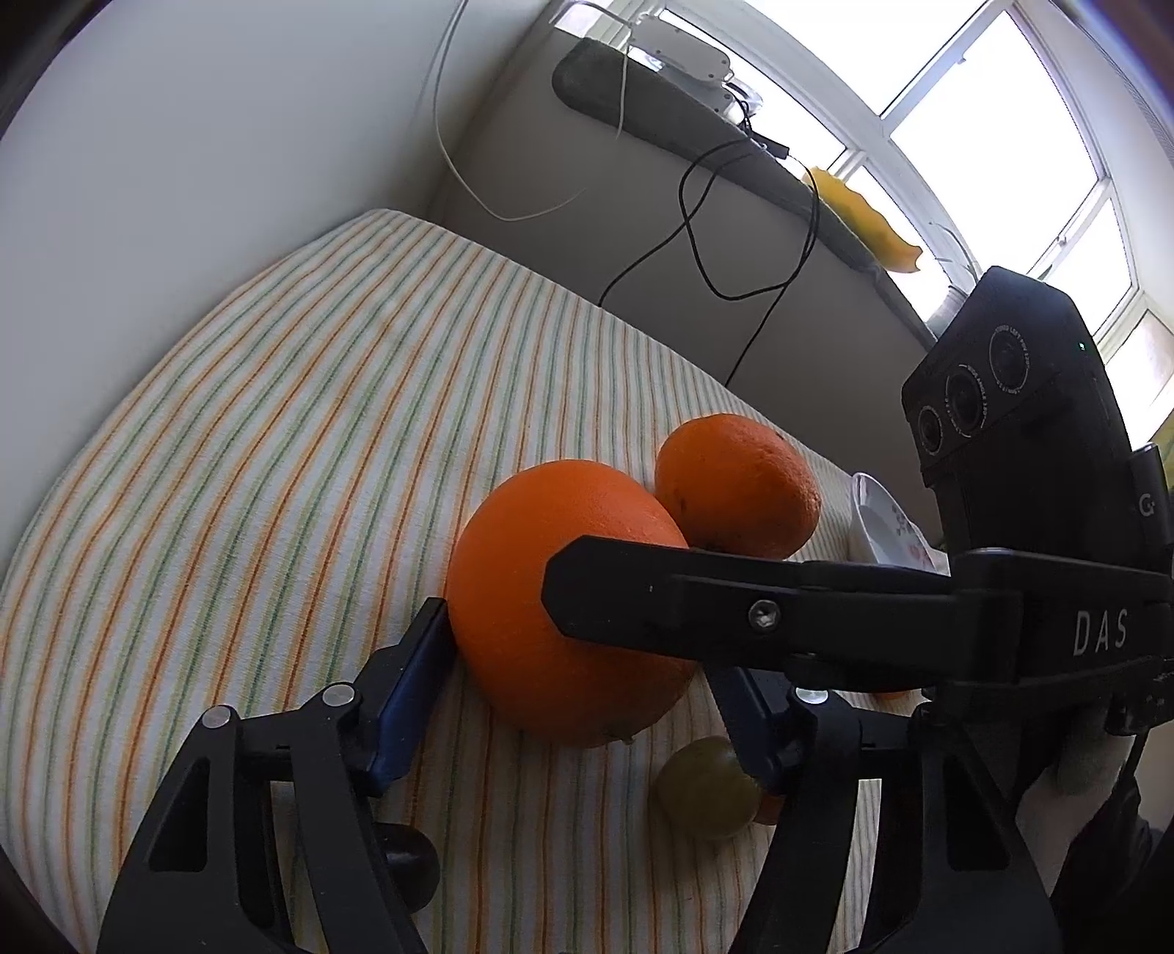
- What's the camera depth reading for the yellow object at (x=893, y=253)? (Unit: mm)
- The distance from the camera to the yellow object at (x=893, y=253) is 418 mm.
